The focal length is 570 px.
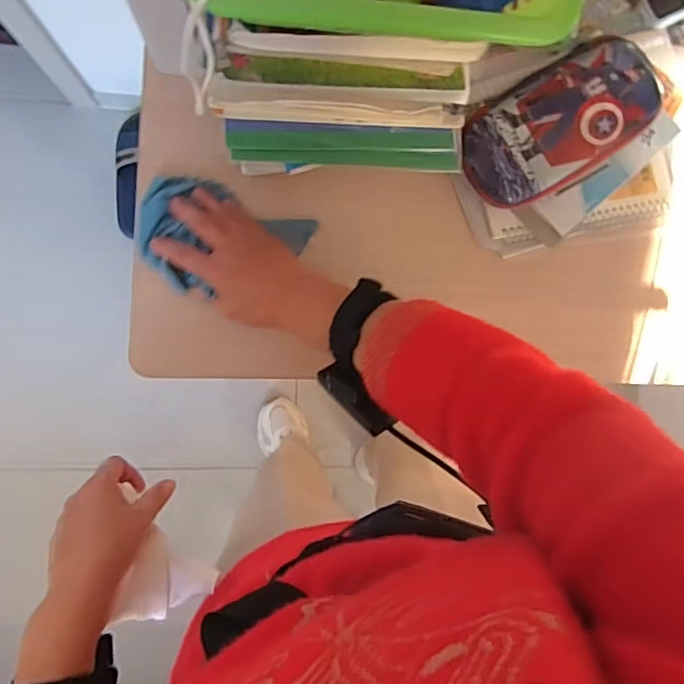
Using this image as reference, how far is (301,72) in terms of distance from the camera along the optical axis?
411mm

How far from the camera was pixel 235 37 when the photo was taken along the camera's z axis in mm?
369

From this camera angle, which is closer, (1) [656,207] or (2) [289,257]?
(2) [289,257]

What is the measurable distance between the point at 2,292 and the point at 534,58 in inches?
50.64

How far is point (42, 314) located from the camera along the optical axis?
1405mm

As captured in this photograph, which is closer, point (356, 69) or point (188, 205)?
point (356, 69)

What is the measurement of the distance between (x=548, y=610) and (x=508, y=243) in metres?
0.42

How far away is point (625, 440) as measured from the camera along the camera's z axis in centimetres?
25.9

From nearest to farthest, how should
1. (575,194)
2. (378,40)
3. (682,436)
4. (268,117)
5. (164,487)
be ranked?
(378,40) < (268,117) < (164,487) < (575,194) < (682,436)

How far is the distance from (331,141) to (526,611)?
0.37 meters

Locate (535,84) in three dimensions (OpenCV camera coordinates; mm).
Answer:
(192, -257, 537)

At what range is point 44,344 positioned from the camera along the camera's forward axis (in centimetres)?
138.7

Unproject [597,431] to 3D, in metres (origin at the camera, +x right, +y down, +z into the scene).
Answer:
(0.116, 0.039, 0.265)

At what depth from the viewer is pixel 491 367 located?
1.042 feet

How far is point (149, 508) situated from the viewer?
0.48m

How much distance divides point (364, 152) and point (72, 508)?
1.221 feet

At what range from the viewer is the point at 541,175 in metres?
0.54

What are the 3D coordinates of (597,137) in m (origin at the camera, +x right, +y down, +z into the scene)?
(0.255, -0.205, 0.545)

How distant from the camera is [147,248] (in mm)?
530

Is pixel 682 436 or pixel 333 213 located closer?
pixel 333 213

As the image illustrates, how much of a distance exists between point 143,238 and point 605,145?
0.46m

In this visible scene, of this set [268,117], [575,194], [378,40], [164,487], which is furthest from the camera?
[575,194]

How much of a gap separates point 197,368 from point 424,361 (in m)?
0.26
